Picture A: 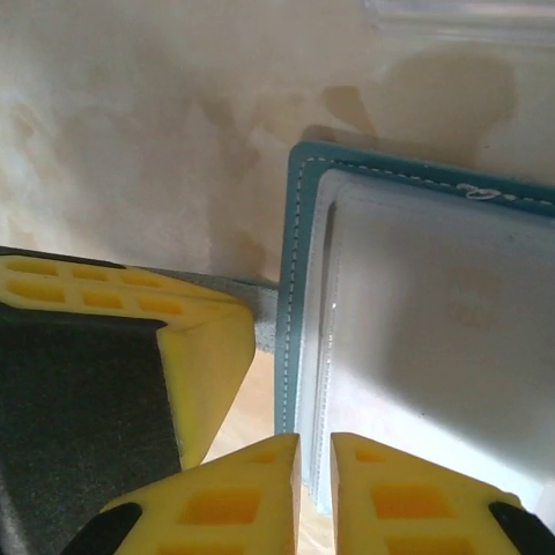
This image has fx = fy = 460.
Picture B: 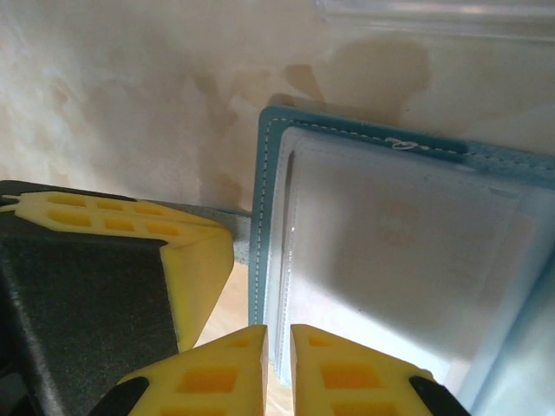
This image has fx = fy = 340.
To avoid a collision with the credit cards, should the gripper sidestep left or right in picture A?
Left
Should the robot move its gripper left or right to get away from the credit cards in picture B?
Left
